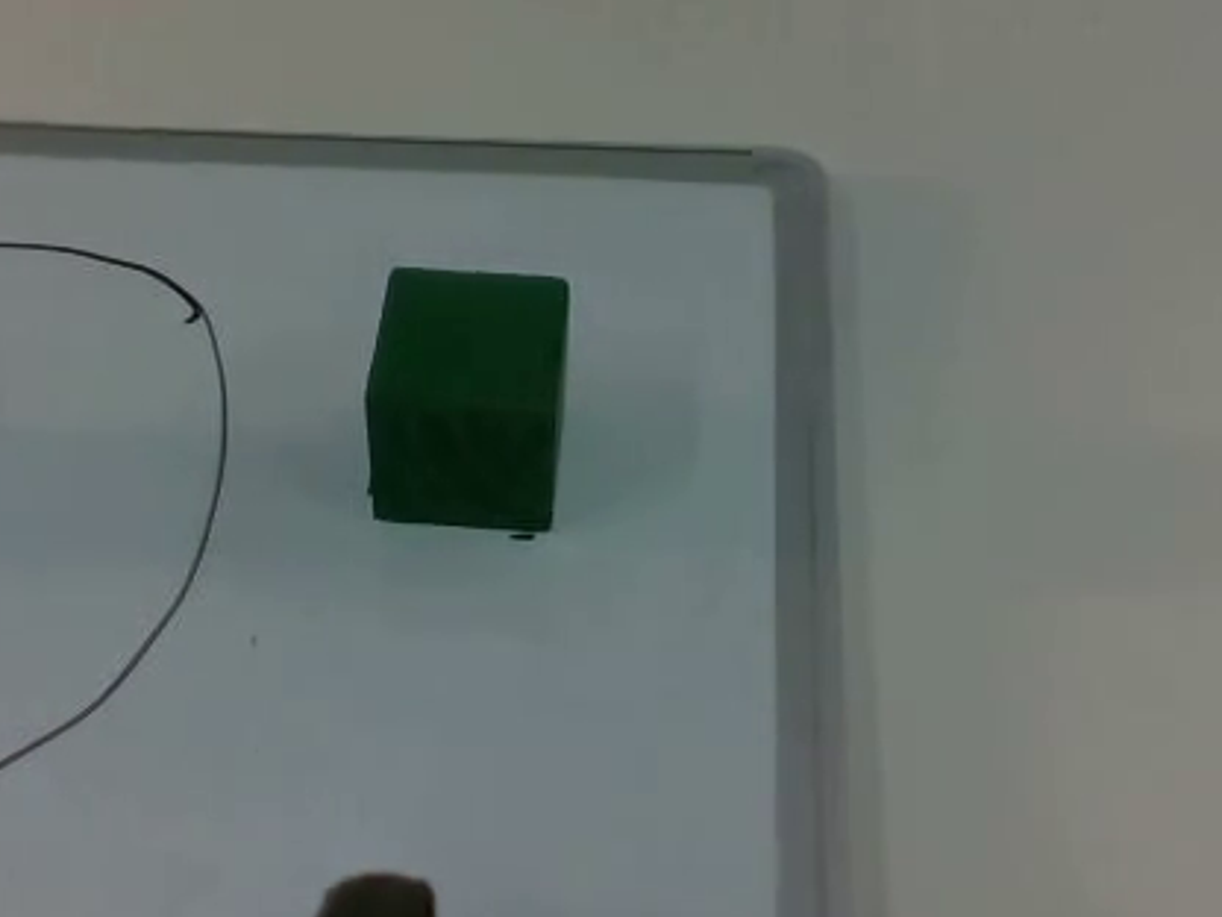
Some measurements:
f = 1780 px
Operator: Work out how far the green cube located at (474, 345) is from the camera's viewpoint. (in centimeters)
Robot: roughly 46.1 cm
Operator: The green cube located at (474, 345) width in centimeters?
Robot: roughly 4.9 cm
